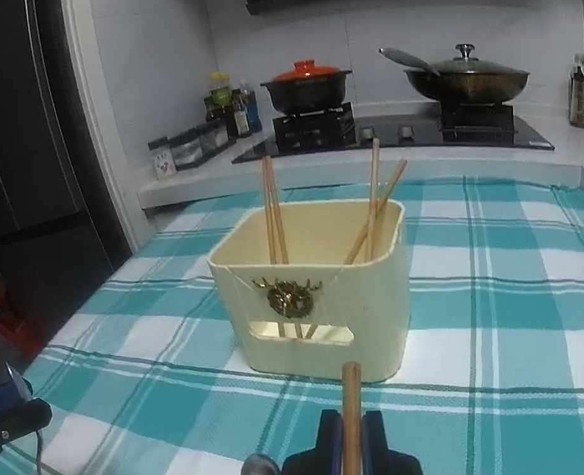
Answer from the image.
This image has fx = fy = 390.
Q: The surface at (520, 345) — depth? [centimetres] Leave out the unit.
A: 31.2
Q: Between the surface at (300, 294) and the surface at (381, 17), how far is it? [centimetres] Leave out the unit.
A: 113.4
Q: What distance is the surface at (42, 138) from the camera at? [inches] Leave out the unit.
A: 36.0
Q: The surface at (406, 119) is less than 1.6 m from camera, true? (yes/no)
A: Yes
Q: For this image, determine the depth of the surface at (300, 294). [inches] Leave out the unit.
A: 11.7
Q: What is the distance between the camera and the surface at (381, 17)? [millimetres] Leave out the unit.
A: 1087
